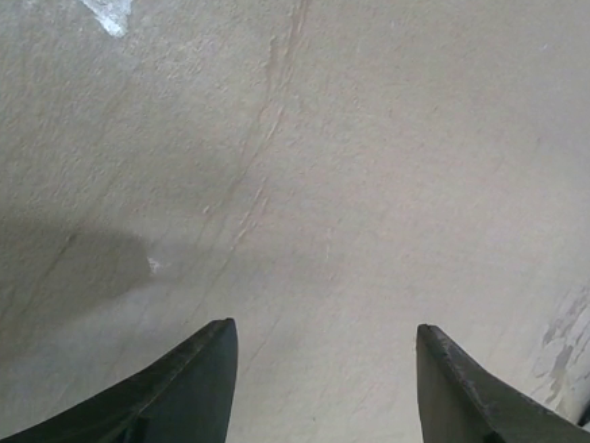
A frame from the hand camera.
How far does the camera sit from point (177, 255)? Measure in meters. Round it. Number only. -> 0.17
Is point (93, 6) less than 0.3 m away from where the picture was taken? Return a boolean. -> True
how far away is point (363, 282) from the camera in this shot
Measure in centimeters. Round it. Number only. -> 22
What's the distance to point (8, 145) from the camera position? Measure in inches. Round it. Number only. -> 5
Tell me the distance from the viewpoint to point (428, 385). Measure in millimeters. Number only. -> 118
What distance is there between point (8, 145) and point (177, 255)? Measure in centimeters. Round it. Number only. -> 5
